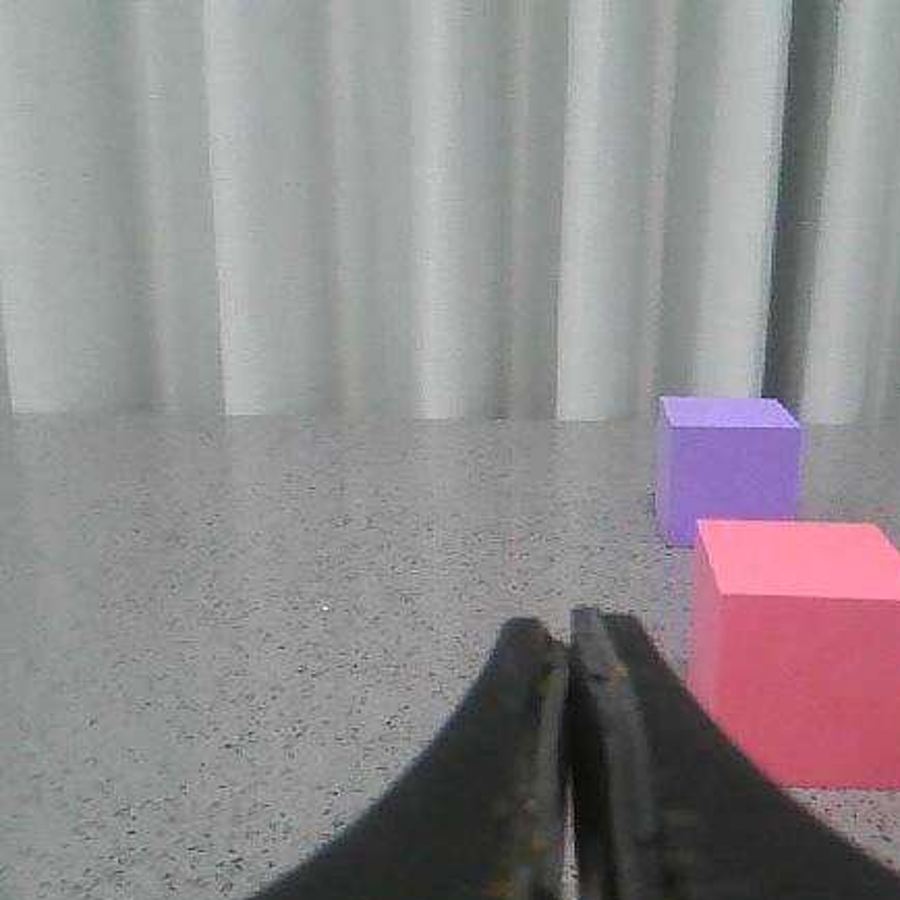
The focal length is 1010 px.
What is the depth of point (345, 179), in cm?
69.1
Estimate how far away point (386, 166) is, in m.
0.680
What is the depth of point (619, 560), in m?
0.461
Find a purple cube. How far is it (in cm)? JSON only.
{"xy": [726, 451], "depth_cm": 46.8}
